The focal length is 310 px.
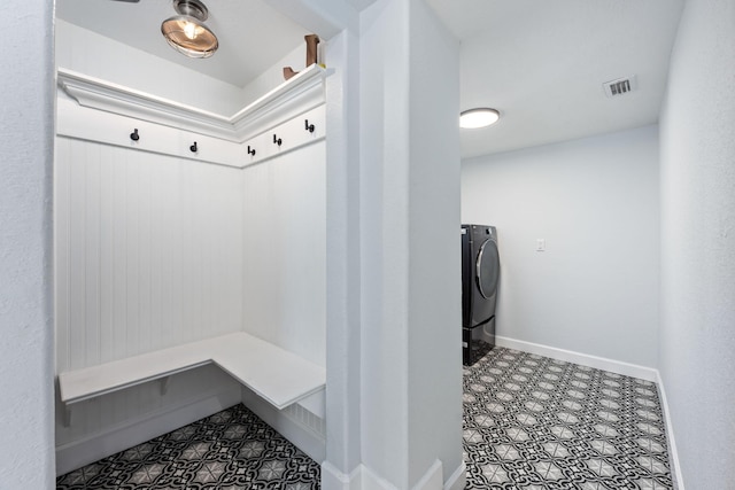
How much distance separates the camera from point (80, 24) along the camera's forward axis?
65.6 inches

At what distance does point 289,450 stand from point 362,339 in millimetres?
999

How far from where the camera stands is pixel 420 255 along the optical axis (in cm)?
124

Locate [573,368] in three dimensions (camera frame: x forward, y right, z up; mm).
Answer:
(2852, 1895, -1140)

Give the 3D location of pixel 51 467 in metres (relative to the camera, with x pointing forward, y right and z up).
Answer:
(0.61, -0.62, -0.44)

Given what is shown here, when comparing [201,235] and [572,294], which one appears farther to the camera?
[572,294]

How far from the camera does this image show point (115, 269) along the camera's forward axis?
69.8 inches

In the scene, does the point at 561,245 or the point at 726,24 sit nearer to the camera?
the point at 726,24

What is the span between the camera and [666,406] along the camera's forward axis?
2.01m

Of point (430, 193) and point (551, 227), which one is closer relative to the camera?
point (430, 193)

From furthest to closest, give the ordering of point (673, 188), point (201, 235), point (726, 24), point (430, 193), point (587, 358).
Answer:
point (587, 358) → point (201, 235) → point (673, 188) → point (430, 193) → point (726, 24)

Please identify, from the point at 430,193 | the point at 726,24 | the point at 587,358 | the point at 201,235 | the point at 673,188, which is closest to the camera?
the point at 726,24

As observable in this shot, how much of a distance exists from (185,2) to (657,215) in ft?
11.7

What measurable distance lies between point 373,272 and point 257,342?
3.94 feet

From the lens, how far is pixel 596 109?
2.27 metres

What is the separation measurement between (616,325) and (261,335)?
9.94 ft

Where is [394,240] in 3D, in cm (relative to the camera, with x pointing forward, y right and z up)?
(121, 11, 2)

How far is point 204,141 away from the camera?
2.08 meters

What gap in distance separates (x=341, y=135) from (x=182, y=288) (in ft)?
5.00

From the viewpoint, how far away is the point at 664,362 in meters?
2.15

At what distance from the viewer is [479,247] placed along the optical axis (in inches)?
118

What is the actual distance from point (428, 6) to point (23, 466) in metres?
1.79

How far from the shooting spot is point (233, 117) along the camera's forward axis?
2.04 m
